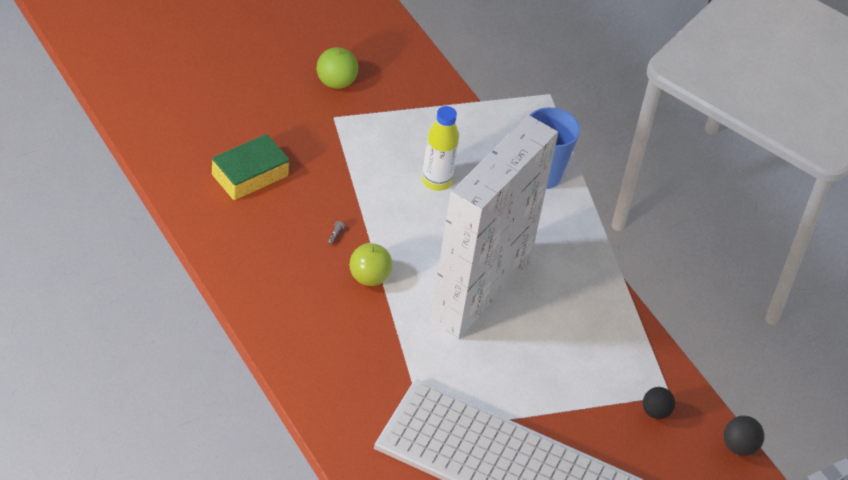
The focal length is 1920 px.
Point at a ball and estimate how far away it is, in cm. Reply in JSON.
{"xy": [744, 435], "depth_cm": 266.1}
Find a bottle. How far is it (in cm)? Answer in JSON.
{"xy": [441, 150], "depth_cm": 290.5}
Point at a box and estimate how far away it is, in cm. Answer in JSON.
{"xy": [492, 225], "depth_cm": 264.7}
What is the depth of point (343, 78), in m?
3.062
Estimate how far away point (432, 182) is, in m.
2.961
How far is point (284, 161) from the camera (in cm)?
293.2
